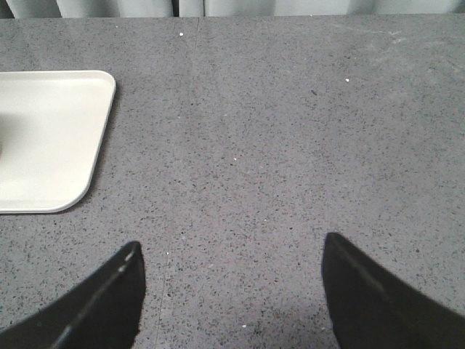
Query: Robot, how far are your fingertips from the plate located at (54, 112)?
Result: Approx. 16.8 inches.
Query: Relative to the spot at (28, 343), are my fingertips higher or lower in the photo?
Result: Higher.
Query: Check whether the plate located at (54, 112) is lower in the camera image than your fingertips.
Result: No.
